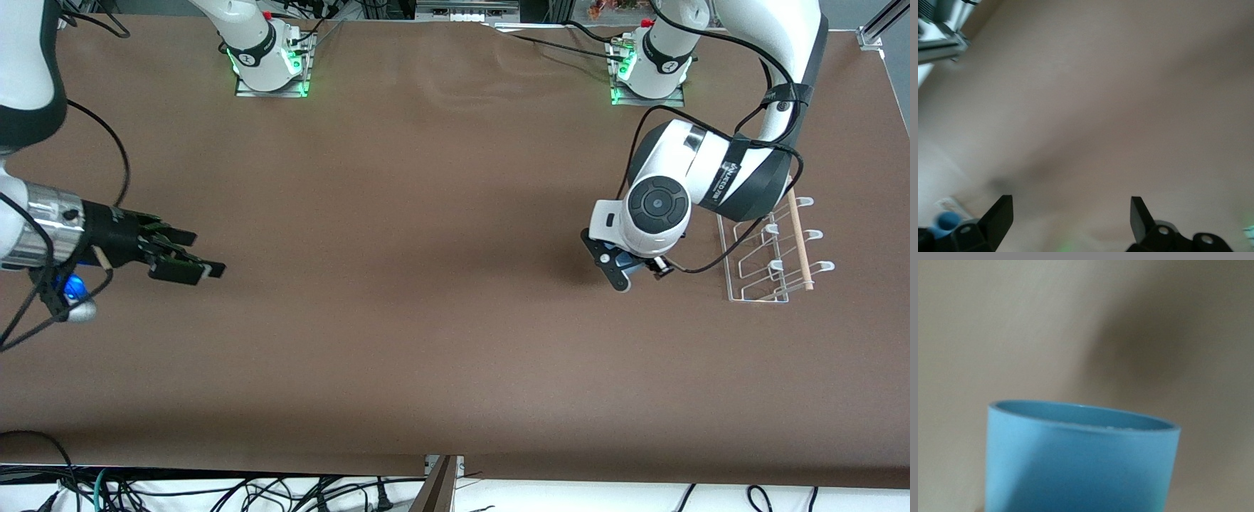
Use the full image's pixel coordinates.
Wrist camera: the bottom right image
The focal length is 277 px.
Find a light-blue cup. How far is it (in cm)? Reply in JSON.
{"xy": [1081, 494], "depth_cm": 8.4}
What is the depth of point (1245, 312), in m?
0.277
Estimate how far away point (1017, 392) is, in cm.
31.9
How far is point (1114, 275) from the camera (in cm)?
26.3
